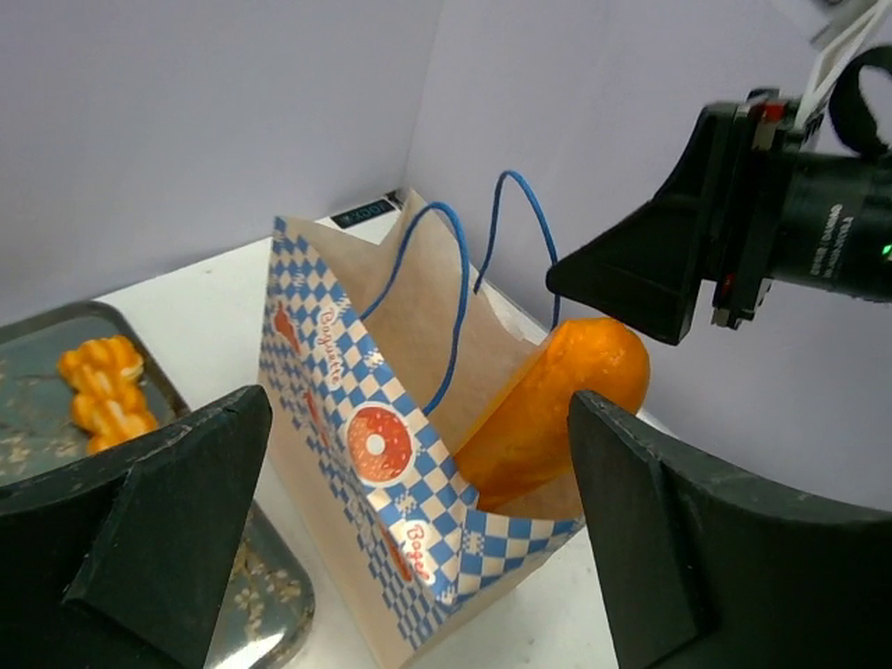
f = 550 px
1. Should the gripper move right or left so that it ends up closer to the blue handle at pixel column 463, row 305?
Right.
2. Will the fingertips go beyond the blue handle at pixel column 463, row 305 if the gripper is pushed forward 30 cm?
Yes.
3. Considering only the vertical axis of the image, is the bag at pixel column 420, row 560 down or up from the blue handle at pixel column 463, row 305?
Down.
